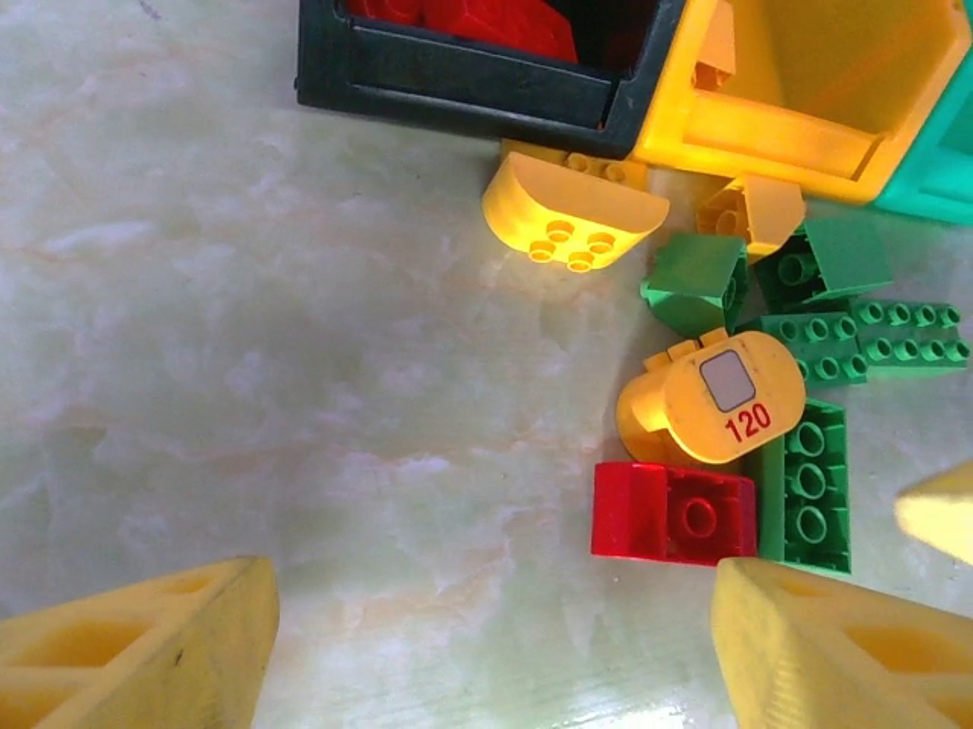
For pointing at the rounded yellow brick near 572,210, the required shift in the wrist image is up.
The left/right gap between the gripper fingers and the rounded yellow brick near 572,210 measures 26 millimeters right.
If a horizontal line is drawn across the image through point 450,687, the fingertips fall above it.
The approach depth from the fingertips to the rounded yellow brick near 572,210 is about 137 millimeters.
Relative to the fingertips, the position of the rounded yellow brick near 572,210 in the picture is higher.
